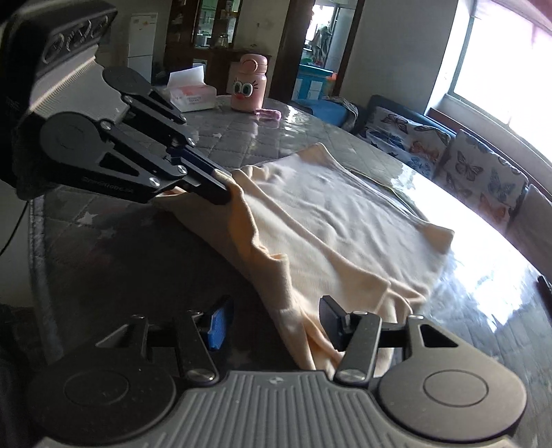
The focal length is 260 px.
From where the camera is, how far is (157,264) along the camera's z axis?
0.206m

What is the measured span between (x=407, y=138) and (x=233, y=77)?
2.371 m

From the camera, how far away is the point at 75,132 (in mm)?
108

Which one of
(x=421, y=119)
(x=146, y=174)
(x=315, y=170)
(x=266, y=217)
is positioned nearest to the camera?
(x=146, y=174)

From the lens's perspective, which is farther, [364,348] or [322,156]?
[322,156]

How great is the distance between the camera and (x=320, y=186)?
362 millimetres

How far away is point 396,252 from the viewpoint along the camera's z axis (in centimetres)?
28.5

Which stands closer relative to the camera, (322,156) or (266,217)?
(266,217)

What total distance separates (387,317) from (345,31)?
14.909 ft

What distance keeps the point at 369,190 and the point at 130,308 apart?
1.198 feet

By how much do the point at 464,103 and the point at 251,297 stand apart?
2.678 m

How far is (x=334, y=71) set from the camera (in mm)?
3460

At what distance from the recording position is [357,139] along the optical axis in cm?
60.5

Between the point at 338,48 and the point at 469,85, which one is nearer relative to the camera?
the point at 469,85

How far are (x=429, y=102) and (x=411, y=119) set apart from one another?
0.869ft

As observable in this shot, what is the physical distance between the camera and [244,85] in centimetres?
53.4

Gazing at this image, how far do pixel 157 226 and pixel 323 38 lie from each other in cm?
437.6

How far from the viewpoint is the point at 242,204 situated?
0.184 m

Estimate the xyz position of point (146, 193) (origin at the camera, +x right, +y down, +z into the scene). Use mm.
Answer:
(-80, -28, 143)

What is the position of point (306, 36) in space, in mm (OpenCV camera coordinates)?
(332, -2219, 2133)

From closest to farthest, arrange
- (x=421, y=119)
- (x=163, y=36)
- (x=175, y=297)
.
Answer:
(x=175, y=297)
(x=421, y=119)
(x=163, y=36)

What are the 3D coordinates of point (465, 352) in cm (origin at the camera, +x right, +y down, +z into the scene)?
(5.6, 3.3, 5.5)

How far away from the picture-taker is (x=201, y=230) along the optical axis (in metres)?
0.227
